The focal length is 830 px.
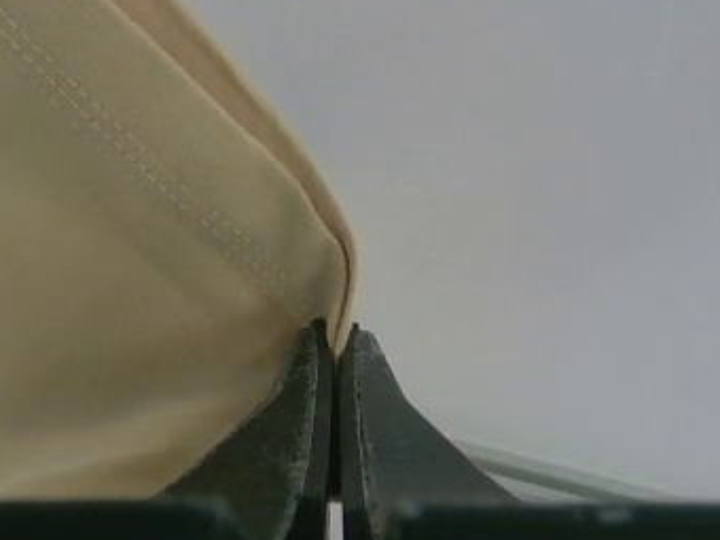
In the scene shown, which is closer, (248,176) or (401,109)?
(248,176)

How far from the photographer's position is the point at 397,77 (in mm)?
422

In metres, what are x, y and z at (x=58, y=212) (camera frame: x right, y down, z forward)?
(-0.061, -0.012, 0.167)

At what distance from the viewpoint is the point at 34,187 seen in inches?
6.57

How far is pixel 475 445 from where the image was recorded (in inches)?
23.67

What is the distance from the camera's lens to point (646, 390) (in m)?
0.498

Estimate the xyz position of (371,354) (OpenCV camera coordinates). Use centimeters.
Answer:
(0.2, 1.3, 12.8)

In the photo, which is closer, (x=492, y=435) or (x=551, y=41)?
(x=551, y=41)

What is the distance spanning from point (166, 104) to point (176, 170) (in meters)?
0.013

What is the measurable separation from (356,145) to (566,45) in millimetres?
136

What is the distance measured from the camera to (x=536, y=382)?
0.532 meters

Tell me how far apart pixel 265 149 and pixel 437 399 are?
1.469ft

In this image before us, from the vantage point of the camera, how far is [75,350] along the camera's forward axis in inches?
6.74

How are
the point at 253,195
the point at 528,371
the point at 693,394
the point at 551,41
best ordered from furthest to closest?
the point at 528,371 > the point at 693,394 > the point at 551,41 > the point at 253,195

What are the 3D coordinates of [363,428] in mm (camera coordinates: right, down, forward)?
(0, 18, 96)

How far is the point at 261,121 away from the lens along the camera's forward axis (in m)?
0.165

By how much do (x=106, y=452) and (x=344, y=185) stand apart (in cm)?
32.9

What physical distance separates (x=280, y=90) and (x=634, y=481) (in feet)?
1.130

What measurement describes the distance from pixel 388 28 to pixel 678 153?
0.495ft

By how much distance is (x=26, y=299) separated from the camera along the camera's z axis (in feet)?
0.561

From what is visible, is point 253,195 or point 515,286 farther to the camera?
point 515,286

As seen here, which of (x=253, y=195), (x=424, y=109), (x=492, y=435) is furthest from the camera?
(x=492, y=435)

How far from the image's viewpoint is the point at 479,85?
406 mm
